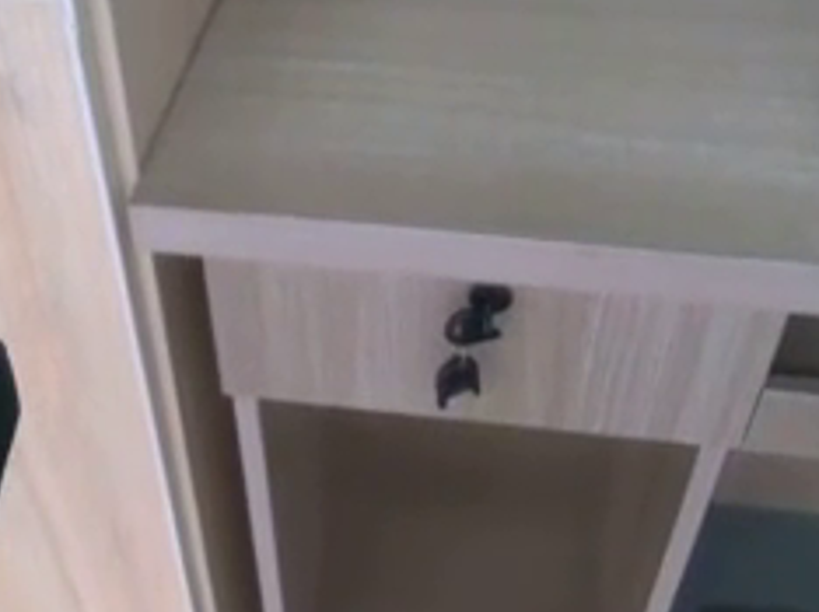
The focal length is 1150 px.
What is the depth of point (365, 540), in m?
1.000
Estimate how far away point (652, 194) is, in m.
0.512
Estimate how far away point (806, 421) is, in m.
0.567
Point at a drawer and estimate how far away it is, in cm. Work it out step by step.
Position in the image: (603, 365)
Edge pixels: (216, 328), (739, 377)
Span in pixels = √((739 - 216)² + (377 - 328)²) = 525 px
Actual span ≈ 25.6 cm
Depth = focal length × actual span / span in pixels = 1150 × 25.6 / 525 = 56.1 cm
